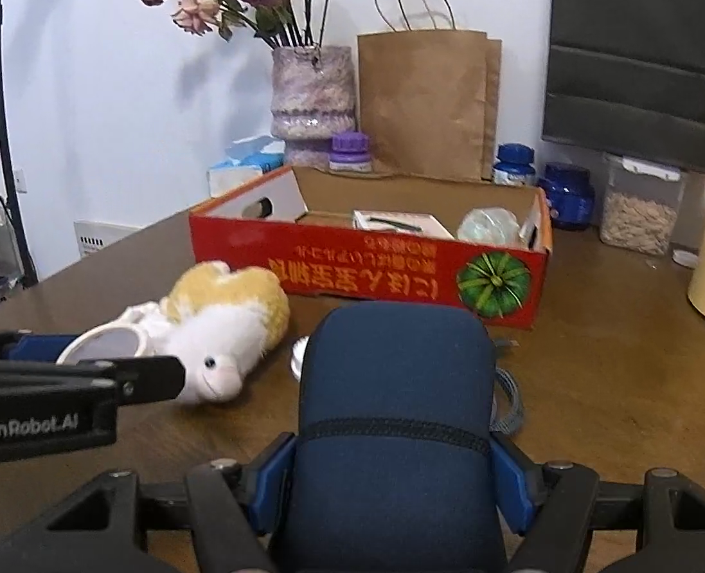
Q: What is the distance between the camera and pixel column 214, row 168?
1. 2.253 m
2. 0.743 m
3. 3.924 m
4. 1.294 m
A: 2
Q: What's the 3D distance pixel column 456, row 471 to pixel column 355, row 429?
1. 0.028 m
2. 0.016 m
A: 1
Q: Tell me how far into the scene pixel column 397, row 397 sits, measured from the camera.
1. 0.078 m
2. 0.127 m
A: 2
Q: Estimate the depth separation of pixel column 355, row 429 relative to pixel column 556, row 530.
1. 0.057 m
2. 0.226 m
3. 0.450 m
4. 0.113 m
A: 1
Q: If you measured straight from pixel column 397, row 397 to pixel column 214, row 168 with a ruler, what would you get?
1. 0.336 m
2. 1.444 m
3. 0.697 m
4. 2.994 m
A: 3
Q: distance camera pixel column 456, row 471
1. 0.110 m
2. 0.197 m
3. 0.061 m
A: 1
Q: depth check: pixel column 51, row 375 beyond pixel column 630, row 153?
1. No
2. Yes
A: 1
